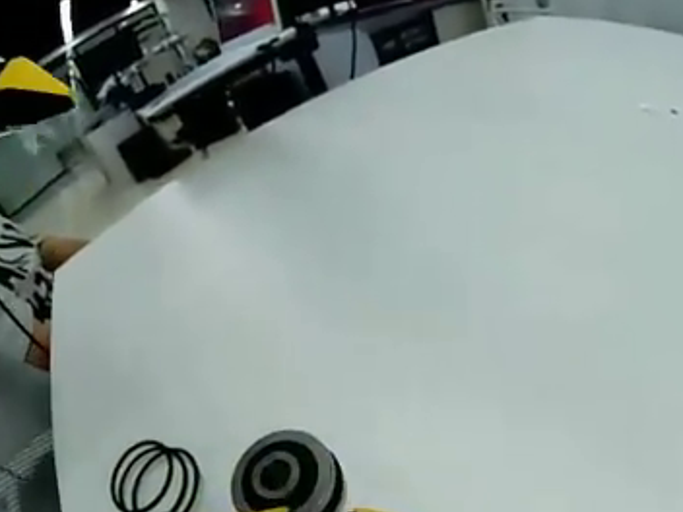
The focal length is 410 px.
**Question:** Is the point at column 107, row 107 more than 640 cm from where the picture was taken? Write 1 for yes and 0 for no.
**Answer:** 0

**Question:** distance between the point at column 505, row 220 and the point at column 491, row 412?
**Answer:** Best guess: 13.2 cm.

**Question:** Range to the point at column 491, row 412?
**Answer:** It's roughly 14.9 cm from the lens.

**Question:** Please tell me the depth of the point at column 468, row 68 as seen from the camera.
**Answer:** Its depth is about 53.4 cm.

